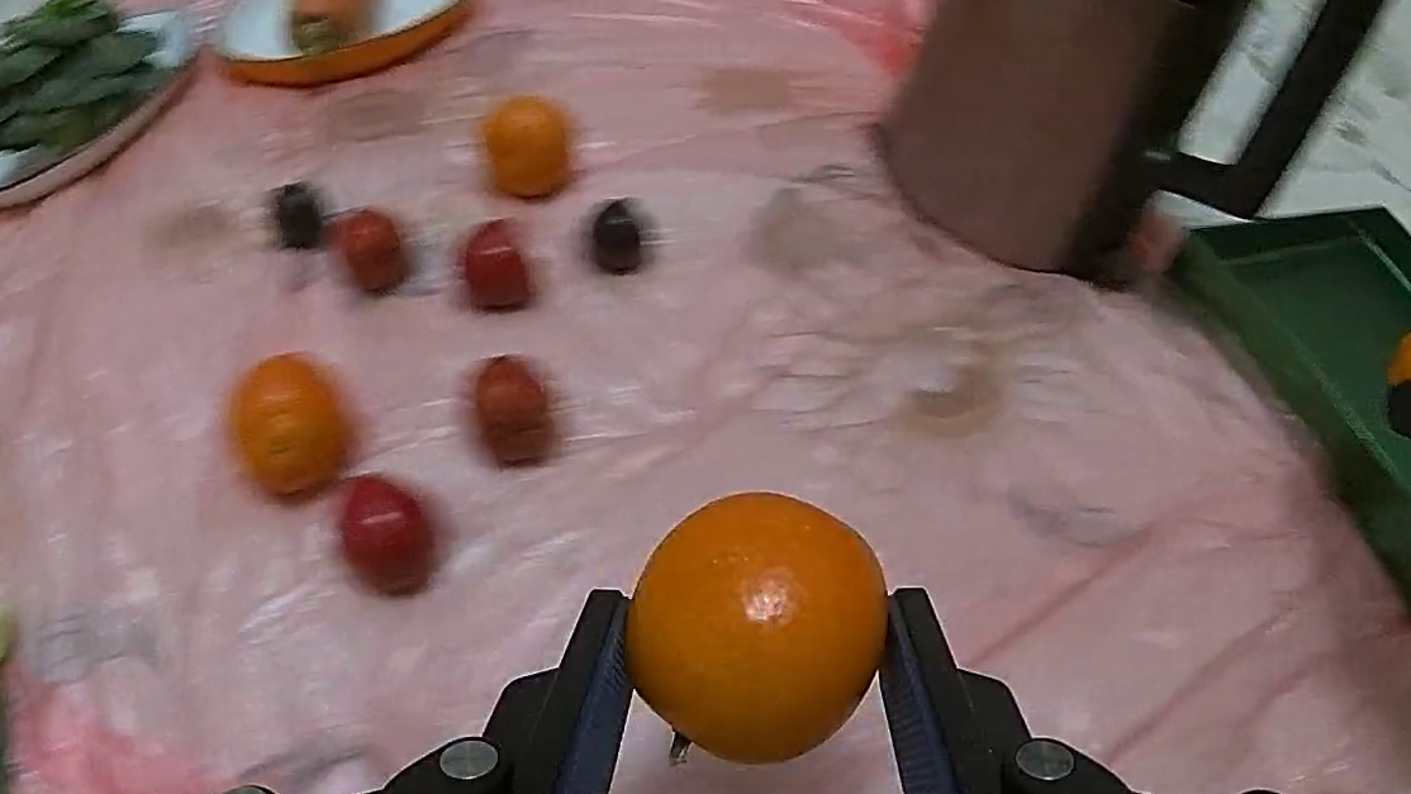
Prompt: Which should a helper touch first if told to work through the objects from right to left in this photo, the red apple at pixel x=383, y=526 or the small orange at pixel x=756, y=622?
Response: The small orange

Prompt: If this photo were rotated 90 degrees counterclockwise, would the red apple end up nearer the bottom or top?
Response: Bottom

Prompt: Would shifting the carrot to the left, in the camera's view, reduce its clearance from the small orange at pixel x=756, y=622?
Response: No

Prompt: After exchanging the positions of the carrot and the small orange at pixel x=756, y=622, would the camera see the small orange at pixel x=756, y=622 as the more distant of the two?
Response: Yes

